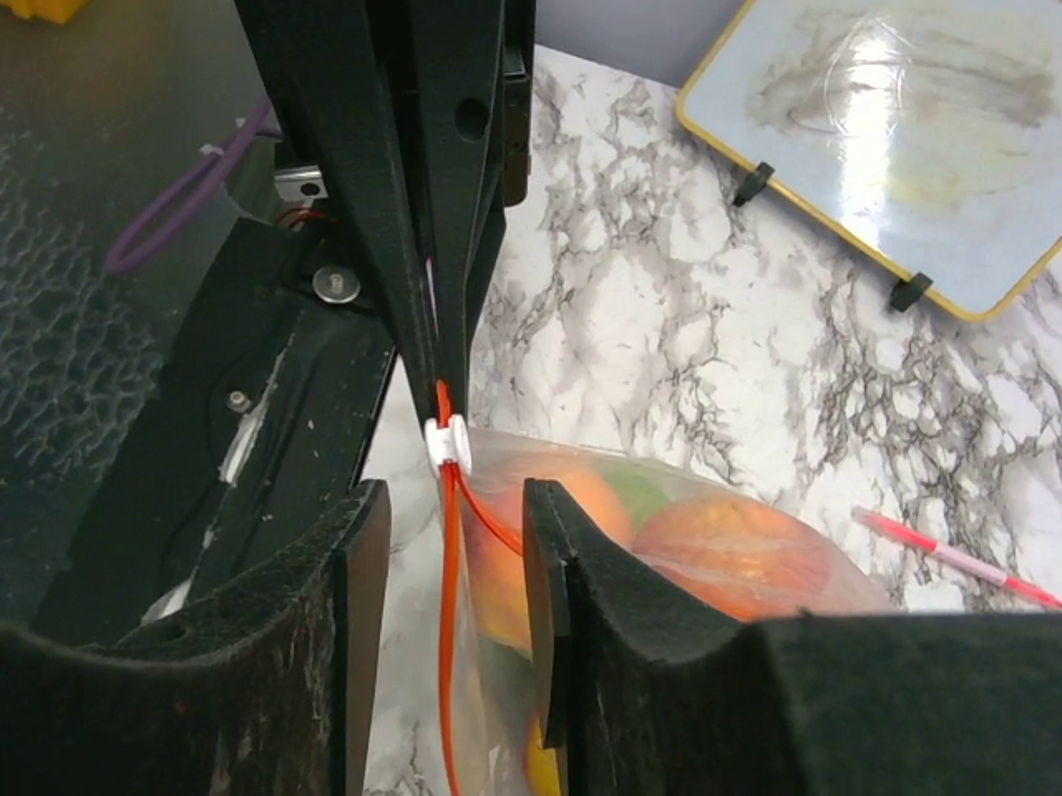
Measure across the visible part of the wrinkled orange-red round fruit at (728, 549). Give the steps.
Real size ≈ 5.5 cm
Edges: (657, 514), (817, 594)
Apparent size = sqrt((817 - 657)^2 + (594 - 514)^2) = 179 px
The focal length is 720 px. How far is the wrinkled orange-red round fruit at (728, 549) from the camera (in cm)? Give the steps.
Depth = focal length * real size / apparent size = 720 * 5.5 / 179 = 22.1 cm
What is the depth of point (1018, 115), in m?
0.514
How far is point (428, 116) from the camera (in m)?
0.163
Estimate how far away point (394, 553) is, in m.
0.387
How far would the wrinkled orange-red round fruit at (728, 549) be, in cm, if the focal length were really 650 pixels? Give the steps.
Depth = focal length * real size / apparent size = 650 * 5.5 / 179 = 20.0 cm
